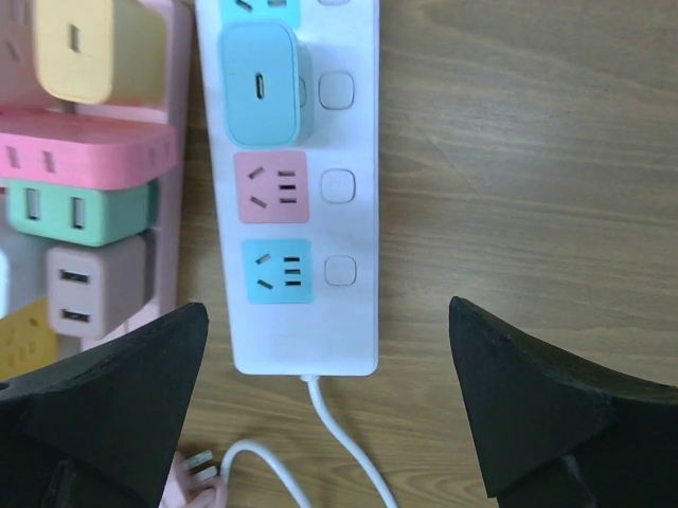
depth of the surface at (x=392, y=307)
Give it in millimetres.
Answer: 241 millimetres
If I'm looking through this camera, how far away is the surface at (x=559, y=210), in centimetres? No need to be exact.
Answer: 22 centimetres
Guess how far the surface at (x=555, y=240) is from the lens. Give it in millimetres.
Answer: 225 millimetres
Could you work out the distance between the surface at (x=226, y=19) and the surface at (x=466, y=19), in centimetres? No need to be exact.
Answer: 11 centimetres
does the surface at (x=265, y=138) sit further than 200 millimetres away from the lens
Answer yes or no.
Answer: No
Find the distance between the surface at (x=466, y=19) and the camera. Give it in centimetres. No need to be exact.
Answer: 20 centimetres
